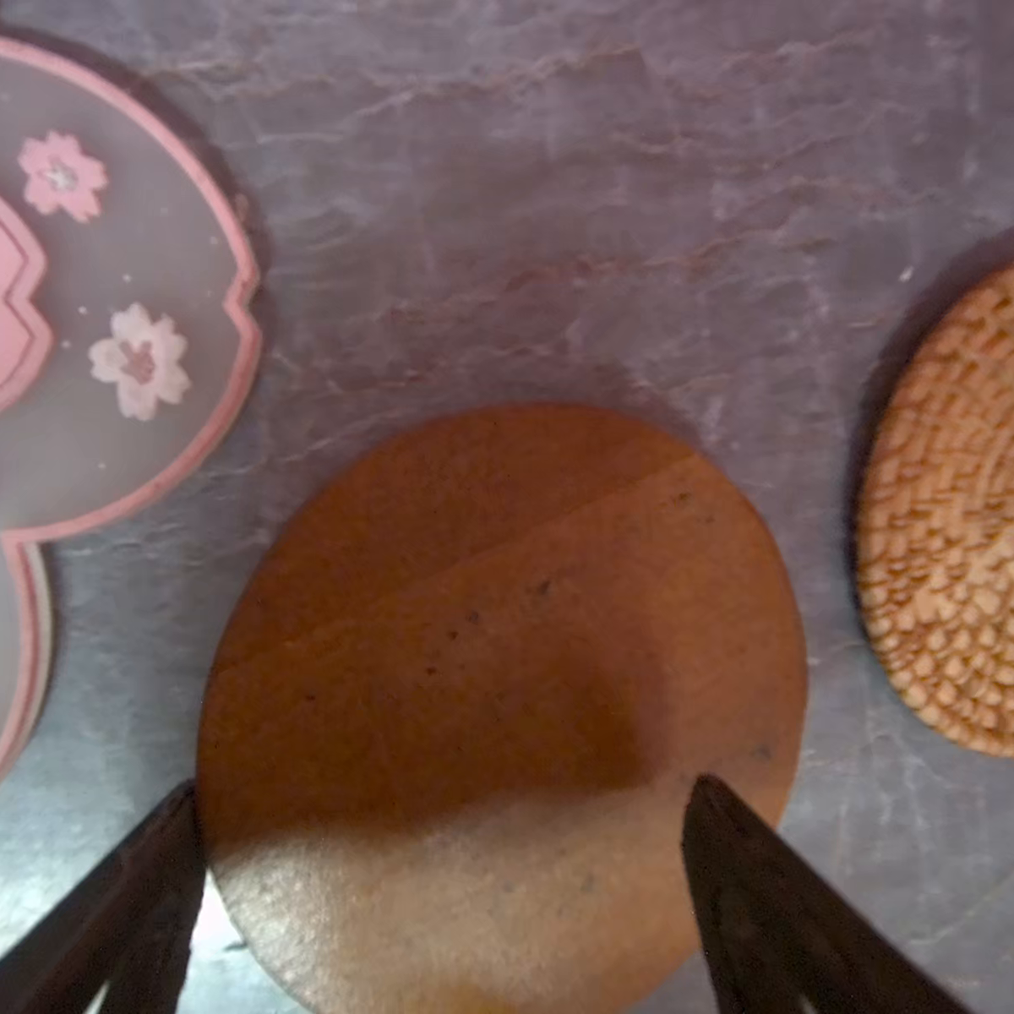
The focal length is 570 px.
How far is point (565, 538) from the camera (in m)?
0.094
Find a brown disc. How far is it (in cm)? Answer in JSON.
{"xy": [510, 642], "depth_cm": 9.3}
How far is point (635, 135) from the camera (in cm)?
10.3
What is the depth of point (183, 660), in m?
0.094
